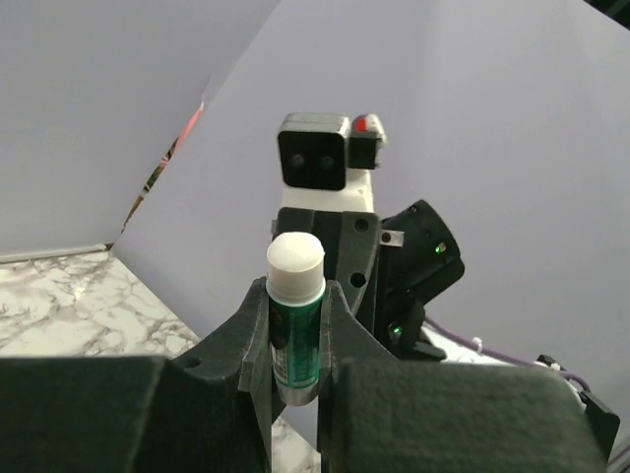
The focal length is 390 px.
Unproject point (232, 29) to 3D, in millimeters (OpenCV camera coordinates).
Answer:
(-168, -417, 754)

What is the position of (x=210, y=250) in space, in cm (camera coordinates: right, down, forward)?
(-24.2, 2.1, 86.2)

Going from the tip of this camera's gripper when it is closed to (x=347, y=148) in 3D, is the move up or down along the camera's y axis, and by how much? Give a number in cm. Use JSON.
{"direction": "up", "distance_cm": 7.4}

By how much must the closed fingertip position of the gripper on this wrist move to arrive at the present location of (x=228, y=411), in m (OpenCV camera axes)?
(-0.006, 0.006, -0.094)

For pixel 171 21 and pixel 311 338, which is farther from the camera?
pixel 171 21

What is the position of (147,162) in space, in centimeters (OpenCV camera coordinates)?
(-37.0, -17.1, 82.9)

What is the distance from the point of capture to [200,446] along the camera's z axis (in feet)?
0.173

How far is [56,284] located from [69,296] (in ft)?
0.107

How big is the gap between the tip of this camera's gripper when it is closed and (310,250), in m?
0.034

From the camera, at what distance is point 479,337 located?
0.729 m

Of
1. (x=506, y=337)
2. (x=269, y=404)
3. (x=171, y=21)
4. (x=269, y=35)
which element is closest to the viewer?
(x=269, y=404)

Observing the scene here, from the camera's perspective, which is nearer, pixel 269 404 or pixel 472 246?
pixel 269 404

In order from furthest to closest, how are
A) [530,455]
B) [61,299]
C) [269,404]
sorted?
[61,299] → [269,404] → [530,455]

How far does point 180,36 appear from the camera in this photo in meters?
0.663

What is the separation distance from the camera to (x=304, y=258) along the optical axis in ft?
0.384

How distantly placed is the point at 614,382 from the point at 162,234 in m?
0.950

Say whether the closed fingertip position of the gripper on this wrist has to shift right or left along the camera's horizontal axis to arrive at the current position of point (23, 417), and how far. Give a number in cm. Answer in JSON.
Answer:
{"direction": "left", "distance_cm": 1.7}

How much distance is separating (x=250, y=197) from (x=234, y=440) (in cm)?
78.6

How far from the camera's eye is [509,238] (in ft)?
2.296

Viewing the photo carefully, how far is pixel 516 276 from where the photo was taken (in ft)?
2.305

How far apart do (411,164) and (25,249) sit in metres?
0.733

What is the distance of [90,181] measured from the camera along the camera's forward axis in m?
0.727

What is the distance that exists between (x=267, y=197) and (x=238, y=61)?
29.1 cm

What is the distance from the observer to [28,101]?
0.528m

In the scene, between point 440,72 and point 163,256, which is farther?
point 163,256

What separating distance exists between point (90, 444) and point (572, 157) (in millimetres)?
797

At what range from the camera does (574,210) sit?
66.8 centimetres
